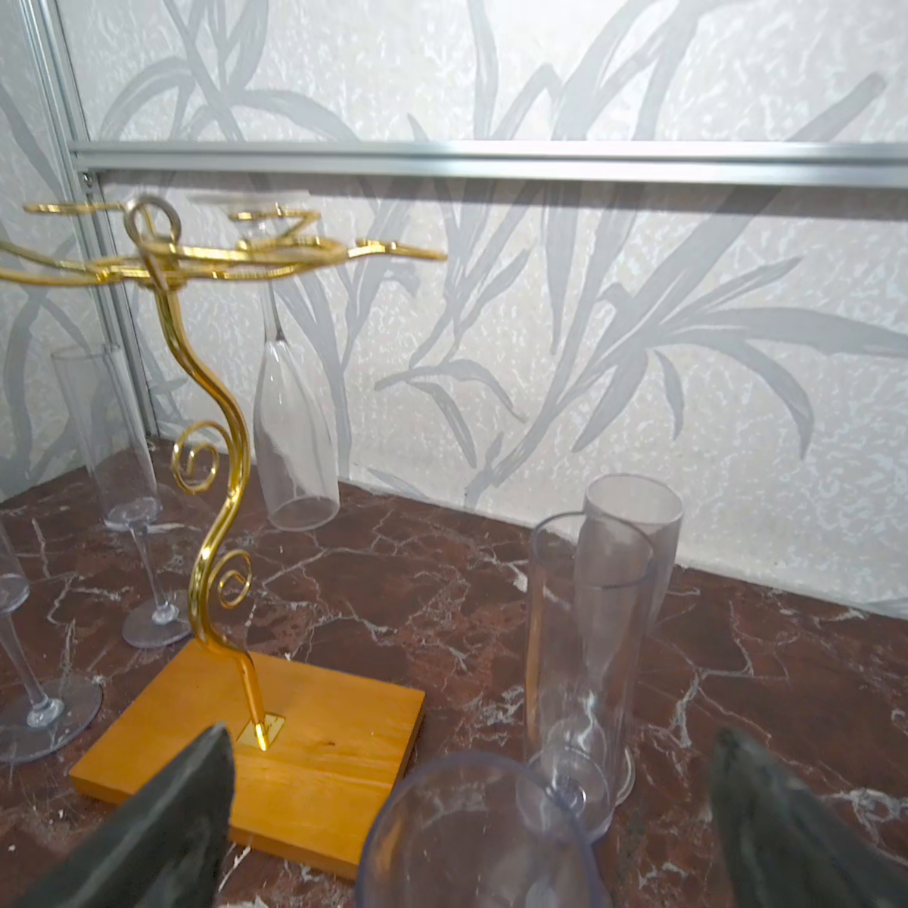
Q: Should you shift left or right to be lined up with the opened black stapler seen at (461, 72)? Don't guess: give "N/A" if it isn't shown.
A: N/A
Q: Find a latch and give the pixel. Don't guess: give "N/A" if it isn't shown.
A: N/A
